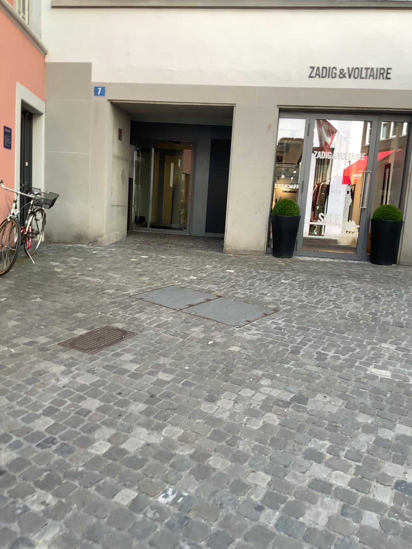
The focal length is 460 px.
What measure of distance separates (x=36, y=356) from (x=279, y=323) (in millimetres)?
2030

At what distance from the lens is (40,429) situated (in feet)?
7.62

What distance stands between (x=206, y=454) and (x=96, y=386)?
3.08ft

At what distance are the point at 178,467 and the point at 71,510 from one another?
1.60 feet

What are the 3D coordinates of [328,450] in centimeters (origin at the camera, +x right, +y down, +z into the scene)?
(59, 86, 222)

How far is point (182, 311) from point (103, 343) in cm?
105

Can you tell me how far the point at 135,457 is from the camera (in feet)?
6.94

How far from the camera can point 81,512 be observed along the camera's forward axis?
1768mm

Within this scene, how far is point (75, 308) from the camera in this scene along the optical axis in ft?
14.1

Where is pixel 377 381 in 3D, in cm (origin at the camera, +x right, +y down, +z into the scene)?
(111, 71, 297)

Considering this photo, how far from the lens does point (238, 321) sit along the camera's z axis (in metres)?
4.08

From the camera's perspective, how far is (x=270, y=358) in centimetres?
330

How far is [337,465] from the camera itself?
2.11m

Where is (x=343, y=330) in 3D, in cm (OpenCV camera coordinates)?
(118, 50, 396)

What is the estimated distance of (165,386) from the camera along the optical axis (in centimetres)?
281

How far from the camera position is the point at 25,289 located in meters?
4.86

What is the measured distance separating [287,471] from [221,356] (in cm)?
132

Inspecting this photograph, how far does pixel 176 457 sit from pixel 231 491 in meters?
0.33
